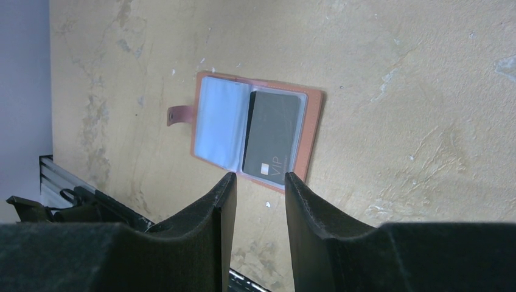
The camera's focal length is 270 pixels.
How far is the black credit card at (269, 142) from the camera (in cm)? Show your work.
Actual span ≈ 8.5 cm
Opposite edges: (265, 178), (276, 93)
Span in pixels = √((276 - 265)² + (178 - 93)²) = 86 px
Depth = focal length × actual span / span in pixels = 270 × 8.5 / 86 = 26.7 cm
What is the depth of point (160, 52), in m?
0.355
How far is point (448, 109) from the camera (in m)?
0.187
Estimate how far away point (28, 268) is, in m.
0.031
